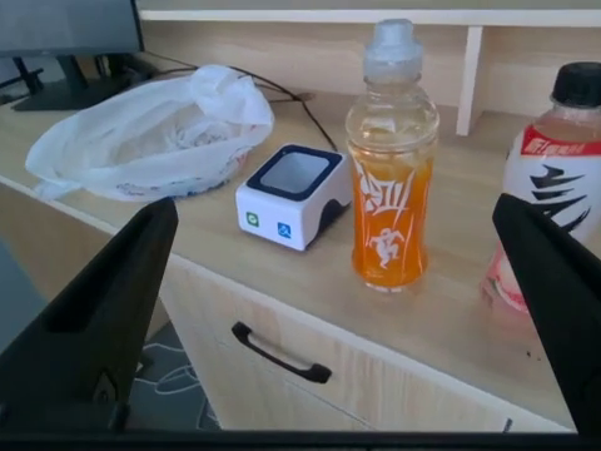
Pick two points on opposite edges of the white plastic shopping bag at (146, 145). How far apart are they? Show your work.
True size: about 33.0 cm
Edge pixels: (37, 177), (270, 109)
Apparent size = sqrt((270 - 37)^2 + (177 - 109)^2) = 243 px
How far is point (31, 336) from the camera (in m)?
0.072
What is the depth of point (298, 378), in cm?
46.2
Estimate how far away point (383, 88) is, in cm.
25.9
